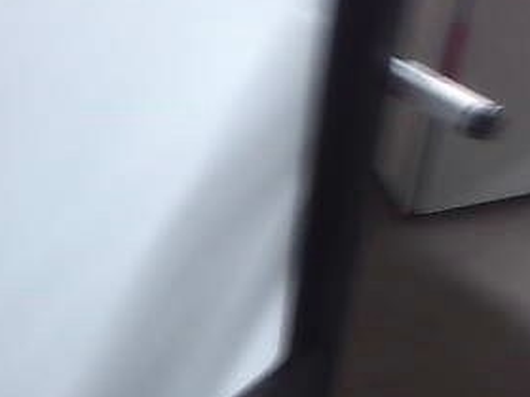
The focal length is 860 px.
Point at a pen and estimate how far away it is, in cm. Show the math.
Pixel: (445, 95)
Edge pixels: (389, 73), (501, 129)
Apparent size = sqrt((501 - 389)^2 + (129 - 73)^2) = 125 px
Actual size ≈ 5.4 cm
Depth = focal length * actual size / apparent size = 860 * 5.4 / 125 = 37.2 cm
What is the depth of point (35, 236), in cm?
28.6
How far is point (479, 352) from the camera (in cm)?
138.0
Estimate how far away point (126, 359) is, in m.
0.371
